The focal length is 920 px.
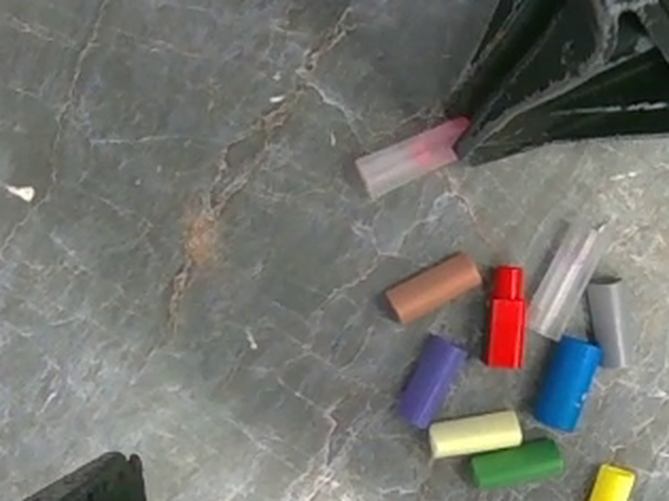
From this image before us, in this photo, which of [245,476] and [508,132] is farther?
[245,476]

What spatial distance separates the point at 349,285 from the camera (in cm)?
31.0

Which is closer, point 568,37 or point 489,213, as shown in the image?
point 568,37

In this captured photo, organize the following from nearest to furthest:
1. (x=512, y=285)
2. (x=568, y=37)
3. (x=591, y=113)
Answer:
(x=568, y=37)
(x=591, y=113)
(x=512, y=285)

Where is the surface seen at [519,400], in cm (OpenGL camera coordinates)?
(6.5, -5.2, -31.3)

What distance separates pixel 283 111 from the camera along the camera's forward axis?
306 millimetres

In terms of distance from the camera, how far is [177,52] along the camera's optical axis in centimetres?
30.4

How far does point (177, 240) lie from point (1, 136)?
6.2 cm

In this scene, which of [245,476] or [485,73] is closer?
[485,73]

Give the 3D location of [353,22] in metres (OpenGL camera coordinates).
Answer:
(0.007, 0.073, -0.306)

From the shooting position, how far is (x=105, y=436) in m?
0.309

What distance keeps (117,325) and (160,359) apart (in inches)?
0.69

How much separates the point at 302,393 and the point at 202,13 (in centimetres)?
12.6

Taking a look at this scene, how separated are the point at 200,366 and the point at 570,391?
12.4 centimetres

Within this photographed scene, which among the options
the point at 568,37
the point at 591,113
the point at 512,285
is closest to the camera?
the point at 568,37

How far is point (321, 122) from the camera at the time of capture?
307 mm

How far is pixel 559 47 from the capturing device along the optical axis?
23.0cm

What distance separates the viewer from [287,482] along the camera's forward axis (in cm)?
31.2

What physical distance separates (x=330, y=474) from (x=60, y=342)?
0.325ft

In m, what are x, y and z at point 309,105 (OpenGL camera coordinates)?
(-0.007, 0.046, -0.307)

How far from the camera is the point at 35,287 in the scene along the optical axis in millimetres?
306

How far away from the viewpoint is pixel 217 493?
0.311 m

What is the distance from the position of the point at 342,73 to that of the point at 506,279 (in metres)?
0.086
